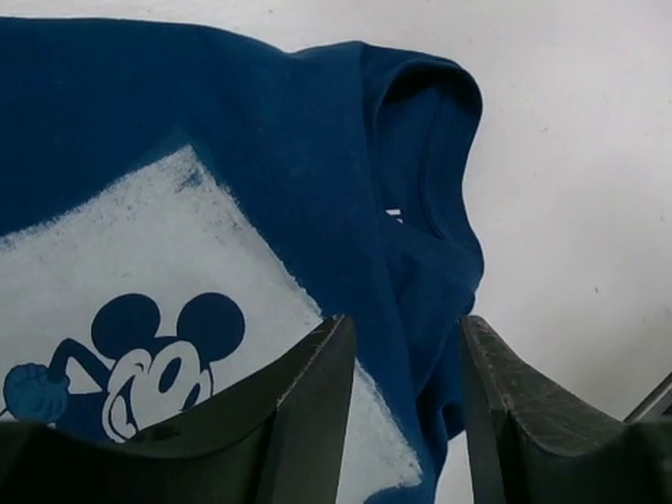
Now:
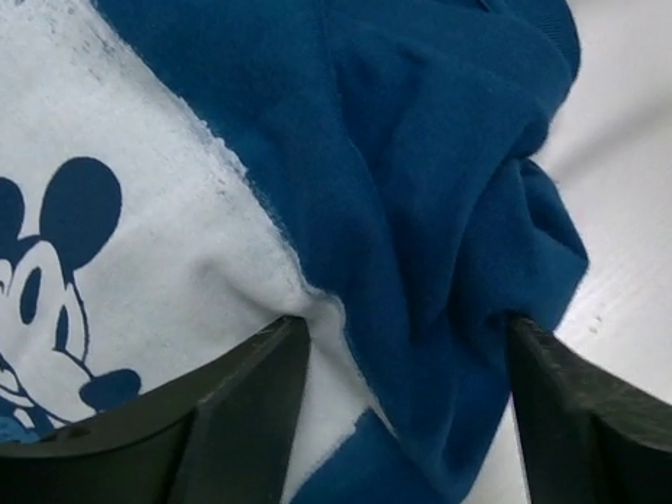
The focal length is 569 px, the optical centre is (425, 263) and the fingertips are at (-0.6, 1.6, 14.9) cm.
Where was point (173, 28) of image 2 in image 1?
[286, 220]
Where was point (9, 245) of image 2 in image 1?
[146, 340]
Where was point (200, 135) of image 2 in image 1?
[290, 285]
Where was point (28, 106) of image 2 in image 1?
[169, 253]
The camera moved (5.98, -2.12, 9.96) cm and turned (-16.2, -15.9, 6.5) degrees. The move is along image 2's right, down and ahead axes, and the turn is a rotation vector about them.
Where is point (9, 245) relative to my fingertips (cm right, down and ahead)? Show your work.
In image 1: (146, 340)
Lens distortion: small
With the camera's turn undone = (146, 340) rotated by (16.2, 15.9, -6.5) degrees = (324, 198)
Disparity in x = 324 - 9 = 315 px
Pixels from centre = 324 - 425 = -101 px
Depth = (focal length * move right - pixels from centre * move ahead) / disparity = (569 * 5.98 - (-101) * 9.96) / 315 = (3402.62 - (-1005.96)) / 315 = 4408.58 / 315 = 14.0 cm
Right of the camera: about -10.4 cm
Down from the camera: about -0.4 cm
From the fingertips = (right, down, depth) - fingertips = (-10.4, -0.4, 14.0) - (-0.6, 1.6, 14.9) = (-9.8, -2.0, -0.9) cm
If I closed now, would that point be between the fingertips? no
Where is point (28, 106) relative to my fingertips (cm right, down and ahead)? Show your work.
In image 1: (169, 253)
Lens distortion: small
With the camera's turn undone = (169, 253) rotated by (16.2, 15.9, -6.5) degrees = (328, 114)
Disparity in x = 328 - 28 = 300 px
Pixels from centre = 328 - 425 = -97 px
Depth = (focal length * move right - pixels from centre * move ahead) / disparity = (569 * 5.98 - (-97) * 9.96) / 300 = (3402.62 - (-966.12)) / 300 = 4368.74 / 300 = 14.6 cm
Right of the camera: about -10.4 cm
Down from the camera: about -4.1 cm
From the fingertips = (right, down, depth) - fingertips = (-10.4, -4.1, 14.6) - (-0.6, 1.6, 14.9) = (-9.8, -5.7, -0.3) cm
If I closed now, would that point be between the fingertips? no
